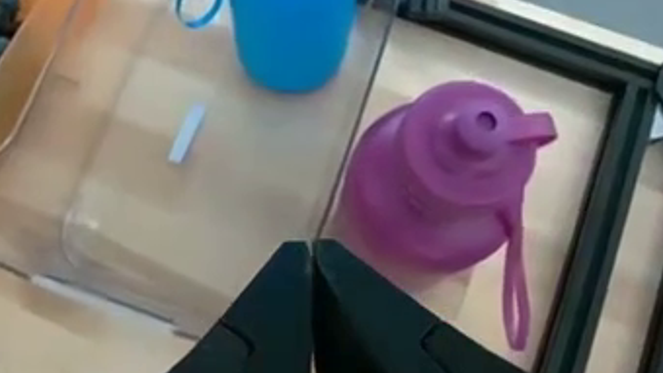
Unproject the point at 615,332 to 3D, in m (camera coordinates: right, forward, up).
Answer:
(0.161, 0.384, -0.083)

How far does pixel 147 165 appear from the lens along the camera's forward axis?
15.58 inches

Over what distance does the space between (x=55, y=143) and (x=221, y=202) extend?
117 mm

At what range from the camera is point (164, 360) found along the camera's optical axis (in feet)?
1.20

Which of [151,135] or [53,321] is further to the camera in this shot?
[151,135]

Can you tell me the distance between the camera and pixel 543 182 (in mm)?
408

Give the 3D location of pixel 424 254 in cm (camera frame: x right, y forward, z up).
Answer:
(3.5, 25.2, -2.6)

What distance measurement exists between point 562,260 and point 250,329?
35.5 cm

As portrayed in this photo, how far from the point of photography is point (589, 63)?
415mm

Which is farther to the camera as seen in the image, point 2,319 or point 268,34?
point 2,319

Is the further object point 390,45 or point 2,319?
point 390,45

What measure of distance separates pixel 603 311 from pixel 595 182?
0.07 meters

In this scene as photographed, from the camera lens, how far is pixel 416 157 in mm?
218

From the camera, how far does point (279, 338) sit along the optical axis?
7.1 cm

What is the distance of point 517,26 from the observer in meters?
0.42

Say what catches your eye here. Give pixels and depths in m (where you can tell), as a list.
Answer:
- clear bin (147, 192)
- purple bottle (433, 192): 0.215 m

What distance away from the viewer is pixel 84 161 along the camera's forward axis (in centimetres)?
39.4

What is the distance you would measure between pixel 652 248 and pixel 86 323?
1.115ft
